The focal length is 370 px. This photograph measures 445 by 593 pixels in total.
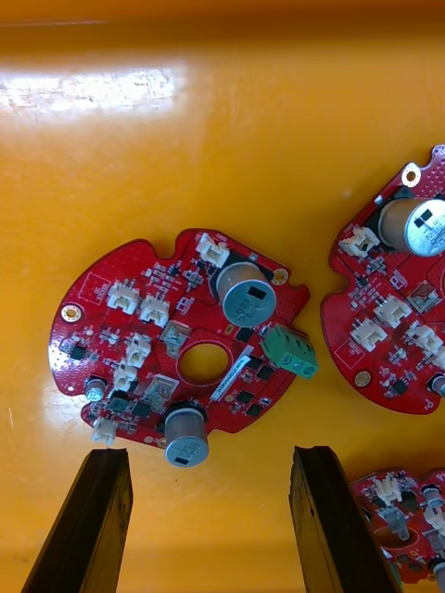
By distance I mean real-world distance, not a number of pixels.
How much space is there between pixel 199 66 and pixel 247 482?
0.167m

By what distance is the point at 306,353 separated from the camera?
0.417ft

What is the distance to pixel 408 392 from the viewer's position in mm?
136

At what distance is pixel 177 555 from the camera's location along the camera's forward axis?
18.6 centimetres

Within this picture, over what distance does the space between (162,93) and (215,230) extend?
0.142ft

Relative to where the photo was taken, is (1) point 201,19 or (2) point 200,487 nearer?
(1) point 201,19

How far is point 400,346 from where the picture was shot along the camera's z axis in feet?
0.422

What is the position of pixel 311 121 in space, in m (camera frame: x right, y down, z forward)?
(0.030, -0.051, 0.110)

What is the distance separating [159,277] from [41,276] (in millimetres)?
46

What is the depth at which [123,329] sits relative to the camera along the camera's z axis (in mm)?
123

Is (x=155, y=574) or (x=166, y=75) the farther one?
(x=155, y=574)

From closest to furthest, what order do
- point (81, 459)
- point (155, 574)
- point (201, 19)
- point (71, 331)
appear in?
point (201, 19), point (71, 331), point (81, 459), point (155, 574)

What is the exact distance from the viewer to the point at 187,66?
0.105 meters

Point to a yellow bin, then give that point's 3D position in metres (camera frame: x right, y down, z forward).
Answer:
(278,139), at (0.020, -0.046, 0.112)

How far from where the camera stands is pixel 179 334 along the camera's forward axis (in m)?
0.124

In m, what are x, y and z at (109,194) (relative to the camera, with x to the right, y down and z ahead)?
(-0.034, -0.030, 0.118)

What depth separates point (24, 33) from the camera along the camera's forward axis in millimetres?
101

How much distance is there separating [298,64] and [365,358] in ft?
0.325
